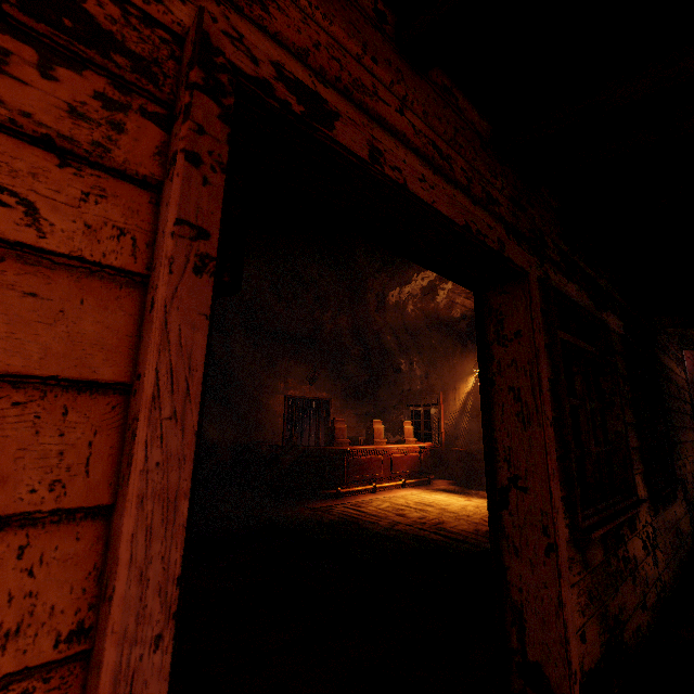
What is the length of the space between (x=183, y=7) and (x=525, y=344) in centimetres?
176

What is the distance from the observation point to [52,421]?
1.89 ft

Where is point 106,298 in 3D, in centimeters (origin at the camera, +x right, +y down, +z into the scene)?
(-45, -9, 66)

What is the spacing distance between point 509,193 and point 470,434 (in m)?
8.43

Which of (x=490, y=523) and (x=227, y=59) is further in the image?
(x=490, y=523)

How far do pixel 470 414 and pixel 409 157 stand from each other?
909 centimetres

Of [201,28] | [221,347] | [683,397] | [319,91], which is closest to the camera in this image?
[201,28]

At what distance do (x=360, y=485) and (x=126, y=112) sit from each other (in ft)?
25.4

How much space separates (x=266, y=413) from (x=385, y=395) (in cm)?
437

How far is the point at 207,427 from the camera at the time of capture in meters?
8.40

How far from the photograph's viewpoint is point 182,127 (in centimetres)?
69

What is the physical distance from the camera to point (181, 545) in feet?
1.85

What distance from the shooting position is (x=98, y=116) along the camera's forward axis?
27.1 inches

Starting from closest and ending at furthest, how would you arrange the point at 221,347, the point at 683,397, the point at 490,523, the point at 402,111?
1. the point at 402,111
2. the point at 490,523
3. the point at 683,397
4. the point at 221,347

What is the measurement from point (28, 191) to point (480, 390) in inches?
72.6

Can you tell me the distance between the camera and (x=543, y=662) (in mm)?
1462

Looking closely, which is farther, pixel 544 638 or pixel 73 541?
pixel 544 638

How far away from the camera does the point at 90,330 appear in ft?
2.05

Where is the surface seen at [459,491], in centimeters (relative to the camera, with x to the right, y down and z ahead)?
(253, 327, 783)

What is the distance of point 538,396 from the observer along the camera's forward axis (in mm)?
1642

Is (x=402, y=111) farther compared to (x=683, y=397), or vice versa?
(x=683, y=397)

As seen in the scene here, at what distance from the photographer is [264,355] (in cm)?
969

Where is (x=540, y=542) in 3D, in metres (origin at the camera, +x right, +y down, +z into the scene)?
(0.86, 0.87, 1.54)
